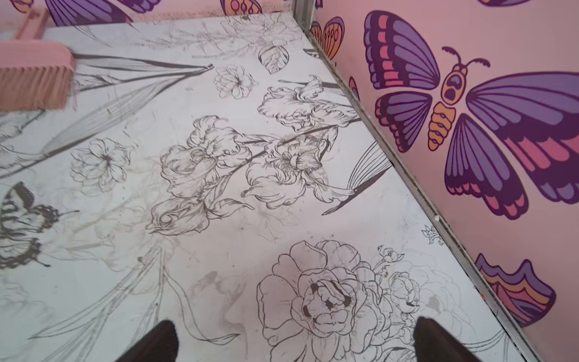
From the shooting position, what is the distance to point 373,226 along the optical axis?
0.818 feet

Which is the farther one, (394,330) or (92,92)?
(92,92)

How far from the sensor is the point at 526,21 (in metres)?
0.193

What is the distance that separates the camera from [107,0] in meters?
0.388

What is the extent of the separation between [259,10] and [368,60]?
240mm

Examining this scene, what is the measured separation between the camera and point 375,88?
36.5 cm

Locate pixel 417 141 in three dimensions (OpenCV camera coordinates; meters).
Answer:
(0.159, -0.045, 0.313)

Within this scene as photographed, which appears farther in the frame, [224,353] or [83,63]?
[83,63]

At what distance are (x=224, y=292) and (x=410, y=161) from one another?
0.875 feet

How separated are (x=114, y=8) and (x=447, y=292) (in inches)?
22.04

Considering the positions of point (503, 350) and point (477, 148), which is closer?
point (503, 350)

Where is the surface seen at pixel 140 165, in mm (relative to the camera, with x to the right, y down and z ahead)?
(-149, -14, 257)

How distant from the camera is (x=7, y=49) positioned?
314 mm

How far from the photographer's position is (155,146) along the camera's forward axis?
0.271m

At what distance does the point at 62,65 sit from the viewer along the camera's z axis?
0.309m

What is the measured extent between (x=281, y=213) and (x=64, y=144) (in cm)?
22.9

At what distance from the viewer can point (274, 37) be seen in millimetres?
411
